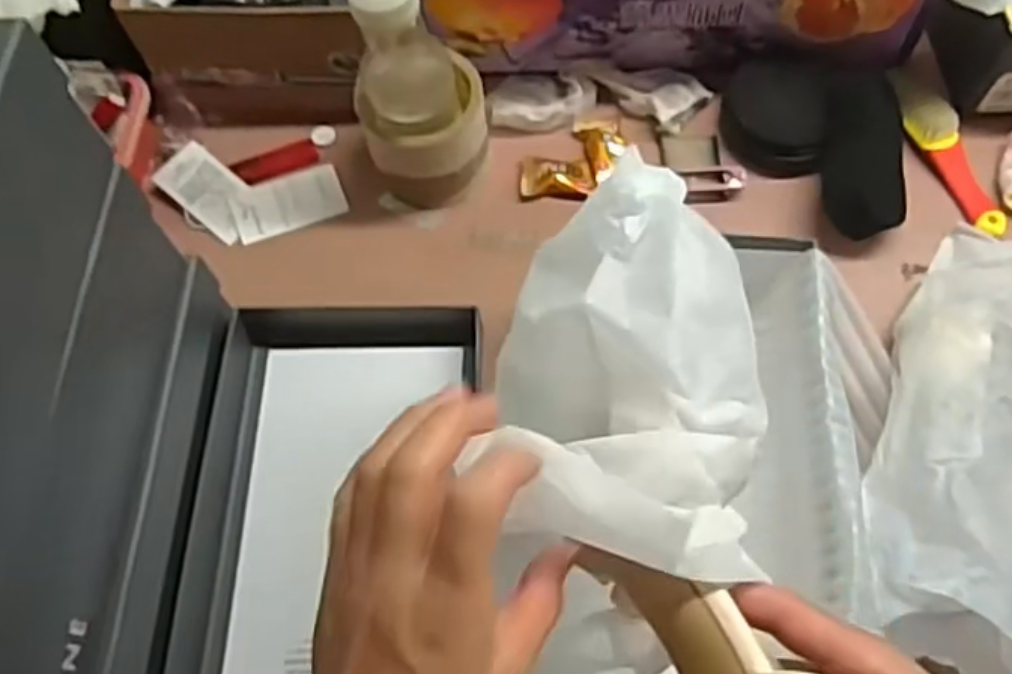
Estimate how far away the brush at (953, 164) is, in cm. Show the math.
Edges: (914, 92), (985, 234)
Physical size across the line of sight ≈ 12.1 cm
Size in the image = √((985 - 914)² + (234 - 92)²) = 159 px
Focal length ≈ 900 px
Depth = focal length × physical size / size in the image = 900 × 12.1 / 159 = 68.5 cm
